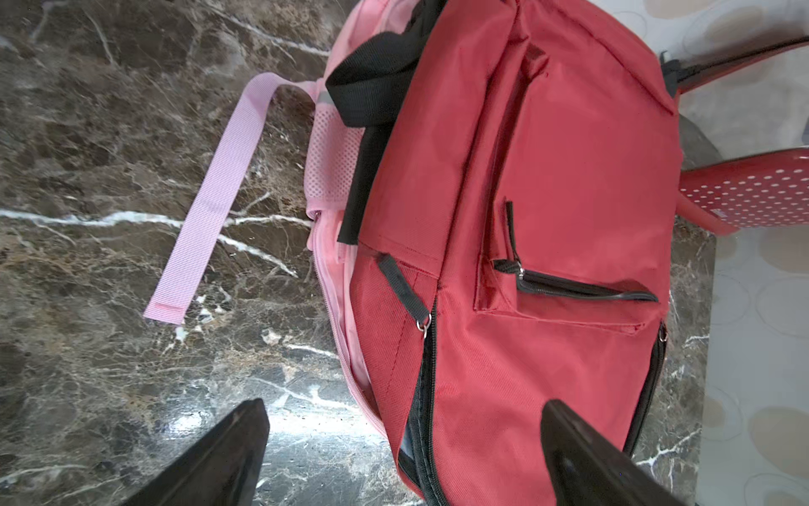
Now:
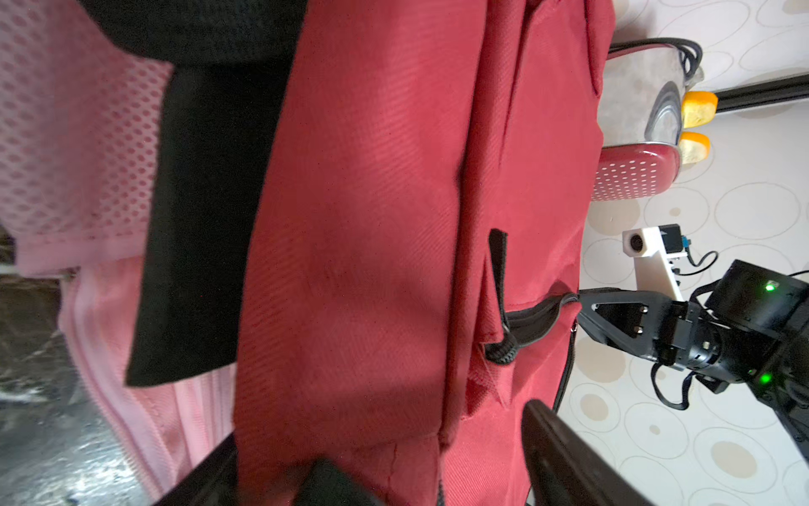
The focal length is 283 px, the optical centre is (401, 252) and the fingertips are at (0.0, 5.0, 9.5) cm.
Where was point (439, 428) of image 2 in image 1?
[439, 276]
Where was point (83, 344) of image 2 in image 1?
[317, 246]
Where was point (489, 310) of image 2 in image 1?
[495, 241]
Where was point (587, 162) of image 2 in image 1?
[658, 170]
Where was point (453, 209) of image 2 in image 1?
[455, 181]
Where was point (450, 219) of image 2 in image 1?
[453, 185]
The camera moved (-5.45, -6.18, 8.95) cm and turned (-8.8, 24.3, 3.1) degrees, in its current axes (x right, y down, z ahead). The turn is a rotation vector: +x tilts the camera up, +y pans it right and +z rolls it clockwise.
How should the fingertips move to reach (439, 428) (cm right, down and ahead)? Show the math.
In image 1: (439, 276)
Lens distortion: small
Without the rotation = (439, 276) rotated by (8.8, -24.3, -3.1) degrees = (316, 233)
Parallax in y = 233 - 428 = -195 px
Pixels from centre = 233 - 252 = -19 px
Depth = (focal length · move down - pixels from centre · move ahead) / parallax = (283 · (-6.18) - (-19) · 8.95) / (-195) = (-1748.94 - (-170.05)) / (-195) = -1578.89 / (-195) = 8.1 cm
Right of the camera ≈ 1.1 cm
Down from the camera ≈ 4.7 cm
Offset = (right, down, depth) - fingertips = (1.1, 4.7, 8.1) - (0.0, 5.0, 9.5) = (1.1, -0.3, -1.4) cm
Is that point where the fingertips would close? yes
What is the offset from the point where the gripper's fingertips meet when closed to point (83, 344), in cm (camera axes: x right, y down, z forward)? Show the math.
In image 1: (317, 246)
Lens distortion: small
Without the rotation = (317, 246) rotated by (8.8, -24.3, -3.1) degrees = (152, 204)
Parallax in y = 204 - 344 = -140 px
Pixels from centre = 204 - 252 = -48 px
Depth = (focal length · move down - pixels from centre · move ahead) / parallax = (283 · (-6.18) - (-48) · 8.95) / (-140) = (-1748.94 - (-429.6)) / (-140) = -1319.34 / (-140) = 9.4 cm
Right of the camera ≈ -10.6 cm
Down from the camera ≈ 2.9 cm
Offset = (right, down, depth) - fingertips = (-10.6, 2.9, 9.4) - (0.0, 5.0, 9.5) = (-10.6, -2.1, -0.1) cm
Is that point where the fingertips would close? no
